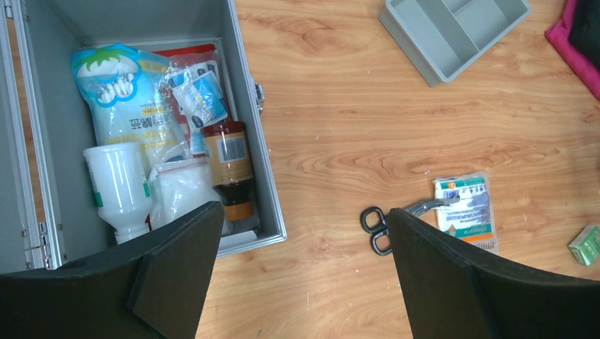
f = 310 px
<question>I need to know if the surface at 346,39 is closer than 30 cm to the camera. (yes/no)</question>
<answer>No.</answer>
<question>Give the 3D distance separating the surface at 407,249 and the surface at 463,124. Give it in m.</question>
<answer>Roughly 0.403 m.</answer>
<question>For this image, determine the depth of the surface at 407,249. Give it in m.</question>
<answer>Roughly 0.120 m.</answer>
